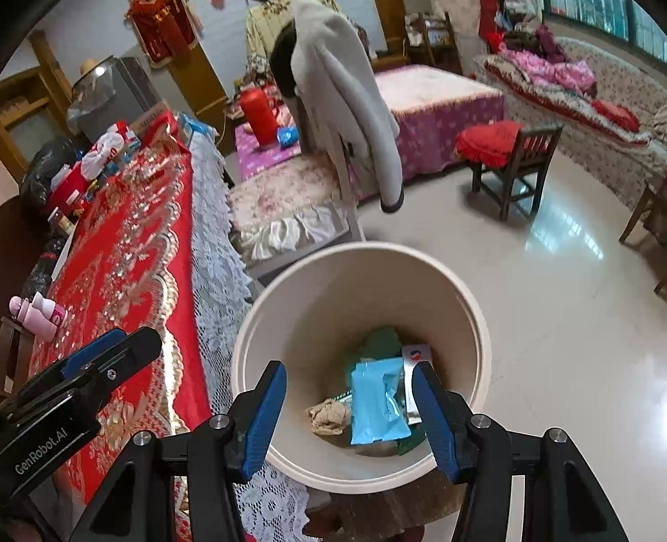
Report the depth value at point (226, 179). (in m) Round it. About 1.17 m.
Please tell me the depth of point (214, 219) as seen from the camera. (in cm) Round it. 59 cm, roughly.
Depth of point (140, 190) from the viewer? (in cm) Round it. Roughly 65 cm from the viewpoint.
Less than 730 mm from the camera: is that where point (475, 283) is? No.
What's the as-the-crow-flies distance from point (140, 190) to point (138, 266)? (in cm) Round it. 43 cm or so.
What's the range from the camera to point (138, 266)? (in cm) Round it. The camera is 39 cm from point (138, 266).
